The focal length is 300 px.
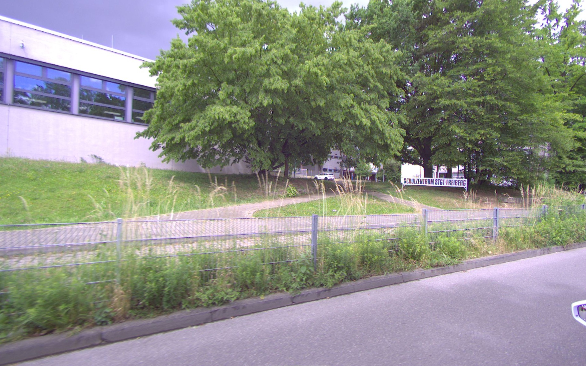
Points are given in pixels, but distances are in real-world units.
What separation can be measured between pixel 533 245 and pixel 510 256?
1.24 meters

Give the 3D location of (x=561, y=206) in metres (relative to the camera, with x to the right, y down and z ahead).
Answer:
(7.90, 0.61, 8.91)

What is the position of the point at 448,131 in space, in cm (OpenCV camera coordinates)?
(1105, -371, 2164)

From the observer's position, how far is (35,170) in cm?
1151

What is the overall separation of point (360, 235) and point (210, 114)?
9287 millimetres

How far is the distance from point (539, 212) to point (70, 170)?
1664 centimetres

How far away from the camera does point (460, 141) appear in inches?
832

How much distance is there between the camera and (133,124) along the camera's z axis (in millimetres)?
21170

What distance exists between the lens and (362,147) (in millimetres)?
17029

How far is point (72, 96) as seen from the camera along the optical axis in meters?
18.8

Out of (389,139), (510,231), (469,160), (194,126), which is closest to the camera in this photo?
(510,231)

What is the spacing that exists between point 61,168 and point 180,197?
4943 mm

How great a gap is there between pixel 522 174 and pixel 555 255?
49.6 feet

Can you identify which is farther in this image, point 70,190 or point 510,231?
point 70,190

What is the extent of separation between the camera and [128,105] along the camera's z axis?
69.1 feet

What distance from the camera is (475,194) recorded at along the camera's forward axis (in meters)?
19.8

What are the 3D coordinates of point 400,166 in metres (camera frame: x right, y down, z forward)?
(23.73, -3.92, 67.63)

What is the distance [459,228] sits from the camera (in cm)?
677

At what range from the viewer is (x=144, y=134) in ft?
62.0

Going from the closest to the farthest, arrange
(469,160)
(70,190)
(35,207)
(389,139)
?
(35,207), (70,190), (389,139), (469,160)

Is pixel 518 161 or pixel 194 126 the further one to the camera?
pixel 518 161

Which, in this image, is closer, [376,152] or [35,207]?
[35,207]

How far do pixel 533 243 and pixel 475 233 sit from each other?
6.51 feet
